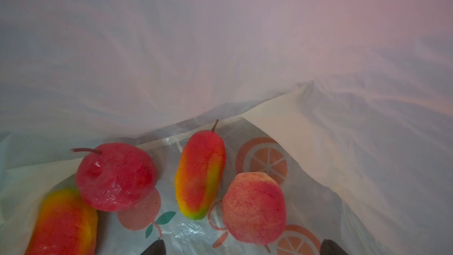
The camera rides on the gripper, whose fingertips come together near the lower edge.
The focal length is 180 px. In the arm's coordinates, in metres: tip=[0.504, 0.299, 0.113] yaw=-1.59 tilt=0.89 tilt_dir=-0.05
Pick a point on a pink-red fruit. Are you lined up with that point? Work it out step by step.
Pink-red fruit: pixel (254, 208)
Where the gripper would land if lowered straight down: (240, 241)
Gap right in the image ≈ 0.011 m
Gap up in the image ≈ 0.023 m
Image right, in the arm's axes = (cos(yaw), sin(yaw)) = (cos(-1.59), sin(-1.59)) = (-0.019, -1.000)
Image up, in the arm's axes = (-sin(yaw), cos(yaw)) = (1.000, -0.019)
Move = gap right × image right + gap up × image up = 0.011 × (-0.019, -1.000) + 0.023 × (1.000, -0.019) = (0.023, -0.011) m
Target = tip + move = (0.504, 0.299) + (0.023, -0.011) = (0.527, 0.288) m
Length of the move = √(0.023² + (-0.011)²) = 0.025 m
Lined up (within 0.02 m)? 0.025 ≥ 0.02, so no
